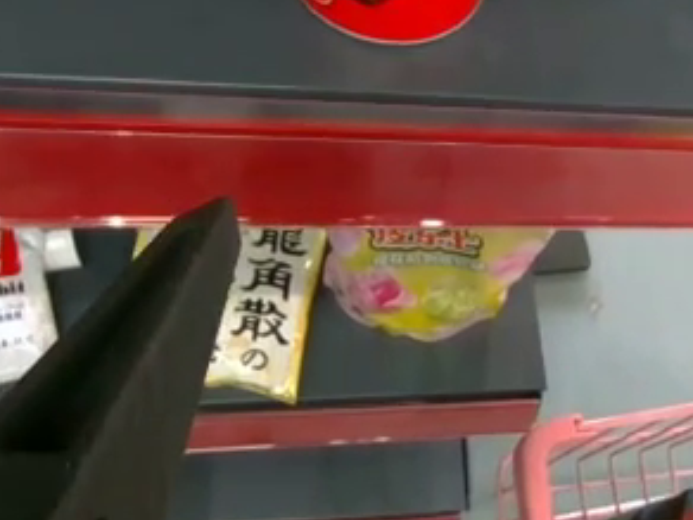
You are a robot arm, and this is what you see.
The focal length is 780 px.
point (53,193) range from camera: 10 inches
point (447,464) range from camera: 38 inches
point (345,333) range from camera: 25 inches
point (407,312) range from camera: 24 inches
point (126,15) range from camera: 10 inches
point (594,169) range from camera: 10 inches
